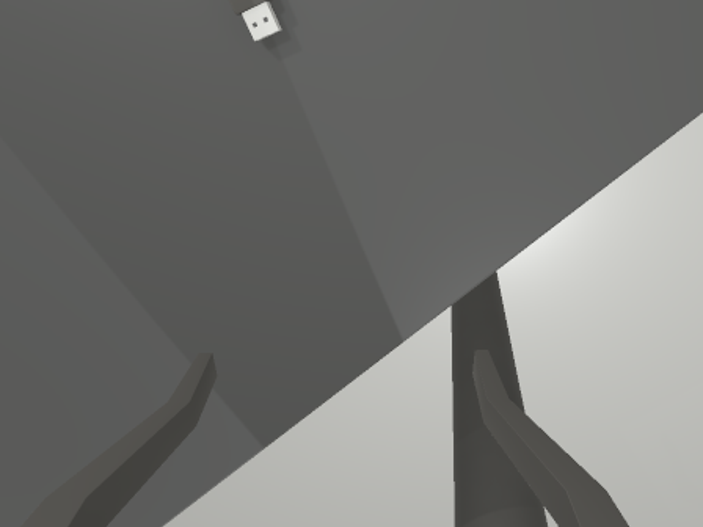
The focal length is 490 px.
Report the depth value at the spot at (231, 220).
25.5 centimeters, roughly.
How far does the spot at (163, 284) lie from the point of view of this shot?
It's 28.0 centimeters away.
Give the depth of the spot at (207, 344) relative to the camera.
About 29.4 centimeters.
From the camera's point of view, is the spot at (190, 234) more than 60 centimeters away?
No.
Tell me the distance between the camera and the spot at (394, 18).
It's about 19.7 centimeters away.
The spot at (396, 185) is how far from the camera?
Somewhere near 23.1 centimeters.
